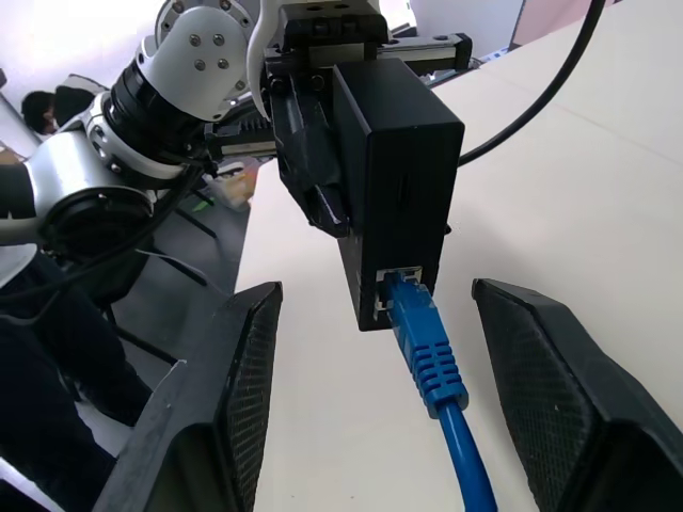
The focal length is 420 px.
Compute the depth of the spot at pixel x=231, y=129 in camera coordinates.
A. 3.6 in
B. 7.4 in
B
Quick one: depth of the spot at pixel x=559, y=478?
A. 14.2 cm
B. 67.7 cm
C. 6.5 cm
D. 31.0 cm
C
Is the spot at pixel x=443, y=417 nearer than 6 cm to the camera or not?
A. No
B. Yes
A
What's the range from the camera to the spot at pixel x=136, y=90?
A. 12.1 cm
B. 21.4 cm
B
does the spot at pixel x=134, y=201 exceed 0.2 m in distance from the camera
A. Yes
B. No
A
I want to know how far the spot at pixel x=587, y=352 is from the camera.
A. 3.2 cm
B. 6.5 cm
B
